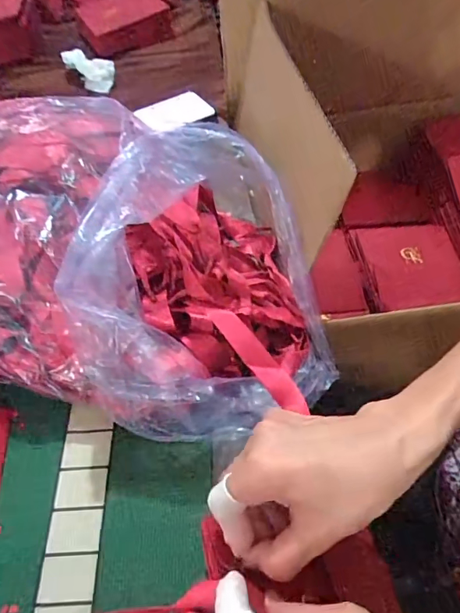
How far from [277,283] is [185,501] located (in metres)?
0.211

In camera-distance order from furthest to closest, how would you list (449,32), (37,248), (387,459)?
(449,32) → (37,248) → (387,459)

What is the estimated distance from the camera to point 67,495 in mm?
363

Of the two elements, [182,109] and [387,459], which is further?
[182,109]

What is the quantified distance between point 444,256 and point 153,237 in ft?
1.530

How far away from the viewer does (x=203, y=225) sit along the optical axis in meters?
0.410

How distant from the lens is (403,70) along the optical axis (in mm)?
662

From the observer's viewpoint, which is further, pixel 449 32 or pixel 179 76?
pixel 179 76

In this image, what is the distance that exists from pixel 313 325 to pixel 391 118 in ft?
1.553

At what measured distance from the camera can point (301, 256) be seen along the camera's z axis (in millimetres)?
416

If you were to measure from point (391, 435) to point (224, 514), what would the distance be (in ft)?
0.357

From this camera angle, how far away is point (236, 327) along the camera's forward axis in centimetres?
37.6

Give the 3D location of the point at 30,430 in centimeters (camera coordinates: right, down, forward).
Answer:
(-17.3, 10.8, 39.9)

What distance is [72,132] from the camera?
1.326 ft

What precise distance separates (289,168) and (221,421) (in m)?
0.504

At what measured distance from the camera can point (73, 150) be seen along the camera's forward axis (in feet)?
1.278

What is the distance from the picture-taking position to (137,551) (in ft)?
1.109

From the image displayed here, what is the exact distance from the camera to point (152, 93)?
2.634ft

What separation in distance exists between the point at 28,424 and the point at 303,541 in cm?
26.1

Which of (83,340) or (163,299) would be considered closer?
(83,340)

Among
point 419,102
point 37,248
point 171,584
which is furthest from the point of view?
point 419,102

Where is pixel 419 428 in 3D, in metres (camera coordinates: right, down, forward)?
(0.113, 0.072, 0.272)

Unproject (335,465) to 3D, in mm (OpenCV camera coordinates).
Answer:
(59, 89, 257)
